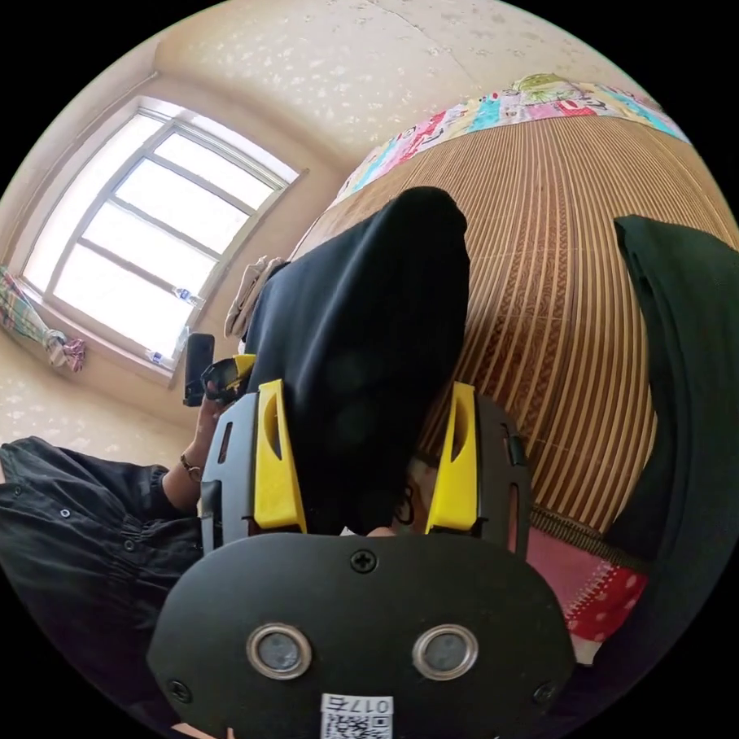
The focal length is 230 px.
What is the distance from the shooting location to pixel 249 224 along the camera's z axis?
144.1 centimetres

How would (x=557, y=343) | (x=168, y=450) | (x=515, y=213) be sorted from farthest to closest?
(x=168, y=450), (x=515, y=213), (x=557, y=343)

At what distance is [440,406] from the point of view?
18.1 cm

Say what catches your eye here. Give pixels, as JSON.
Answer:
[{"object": "dark cloth", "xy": [697, 378]}, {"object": "pants", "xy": [363, 337]}]

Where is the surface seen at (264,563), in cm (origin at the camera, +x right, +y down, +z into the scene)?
(-2.4, 4.5, 3.8)

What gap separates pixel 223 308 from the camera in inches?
53.57

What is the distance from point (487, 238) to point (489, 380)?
17.8 centimetres

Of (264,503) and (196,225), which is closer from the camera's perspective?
(264,503)

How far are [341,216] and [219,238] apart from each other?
1.28 m

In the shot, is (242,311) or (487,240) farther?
(242,311)

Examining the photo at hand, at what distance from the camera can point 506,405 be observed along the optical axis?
0.14 meters

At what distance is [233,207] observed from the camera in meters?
1.39

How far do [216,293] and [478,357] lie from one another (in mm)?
1693

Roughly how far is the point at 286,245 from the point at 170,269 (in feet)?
2.98

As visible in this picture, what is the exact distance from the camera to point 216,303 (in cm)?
133.0

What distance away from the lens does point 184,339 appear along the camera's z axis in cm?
128.1

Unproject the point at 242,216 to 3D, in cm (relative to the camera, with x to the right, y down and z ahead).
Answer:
(-101.2, -126.0, 145.5)

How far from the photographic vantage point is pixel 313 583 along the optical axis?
3.6 cm
